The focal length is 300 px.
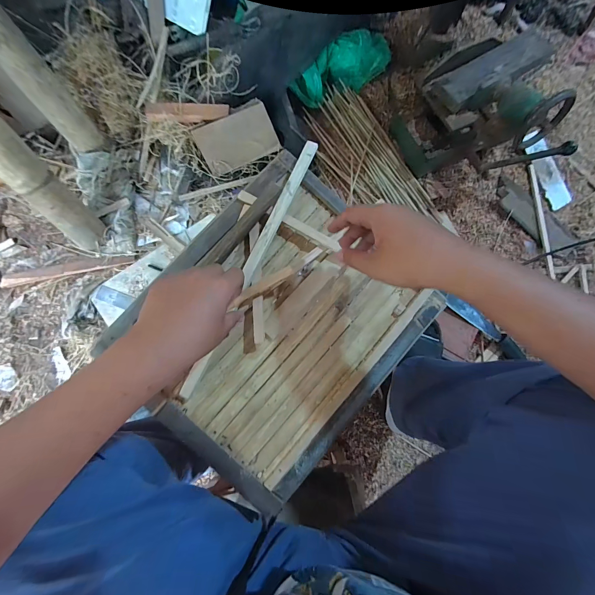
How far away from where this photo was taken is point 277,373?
1.381 ft

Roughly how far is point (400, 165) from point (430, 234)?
0.641m

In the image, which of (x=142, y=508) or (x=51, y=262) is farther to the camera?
(x=51, y=262)

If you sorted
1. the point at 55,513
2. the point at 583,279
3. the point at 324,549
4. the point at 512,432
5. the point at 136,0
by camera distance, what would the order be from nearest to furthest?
the point at 55,513, the point at 512,432, the point at 324,549, the point at 136,0, the point at 583,279

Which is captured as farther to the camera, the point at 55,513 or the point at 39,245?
the point at 39,245

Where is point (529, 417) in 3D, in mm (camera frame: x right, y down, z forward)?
(239, 123, 303)

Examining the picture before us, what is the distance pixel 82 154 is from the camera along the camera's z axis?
782 mm

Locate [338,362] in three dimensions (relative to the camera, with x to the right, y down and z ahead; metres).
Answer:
(0.060, 0.094, 0.427)

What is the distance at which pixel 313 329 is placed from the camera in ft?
1.414

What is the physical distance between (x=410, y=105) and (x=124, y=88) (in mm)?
734

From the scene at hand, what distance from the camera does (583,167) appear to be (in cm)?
86.2

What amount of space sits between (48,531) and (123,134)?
3.014 feet

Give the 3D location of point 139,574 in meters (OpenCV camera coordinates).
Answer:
(-0.163, 0.285, 0.304)

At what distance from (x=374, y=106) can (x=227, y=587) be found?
1023mm

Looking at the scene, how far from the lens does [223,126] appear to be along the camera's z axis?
762 mm

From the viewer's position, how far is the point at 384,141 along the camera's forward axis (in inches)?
31.52

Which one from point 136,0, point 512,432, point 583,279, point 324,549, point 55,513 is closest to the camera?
point 55,513

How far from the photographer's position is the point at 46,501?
0.234 meters

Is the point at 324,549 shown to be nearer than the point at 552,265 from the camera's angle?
Yes

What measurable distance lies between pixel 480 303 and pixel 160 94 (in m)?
0.918

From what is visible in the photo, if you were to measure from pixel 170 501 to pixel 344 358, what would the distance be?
0.922 feet

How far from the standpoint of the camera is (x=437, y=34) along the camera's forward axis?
660 mm

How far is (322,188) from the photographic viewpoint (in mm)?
450
